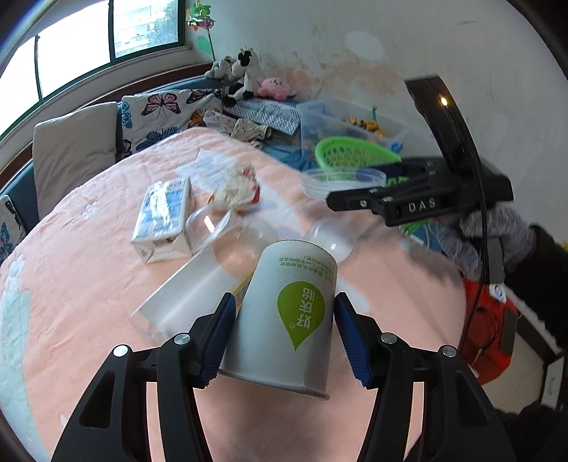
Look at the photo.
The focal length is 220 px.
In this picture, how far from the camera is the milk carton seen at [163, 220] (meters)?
0.213
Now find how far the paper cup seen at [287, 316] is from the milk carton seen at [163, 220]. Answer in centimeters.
18.6
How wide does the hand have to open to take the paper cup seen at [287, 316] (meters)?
0.046
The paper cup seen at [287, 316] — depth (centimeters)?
9.5
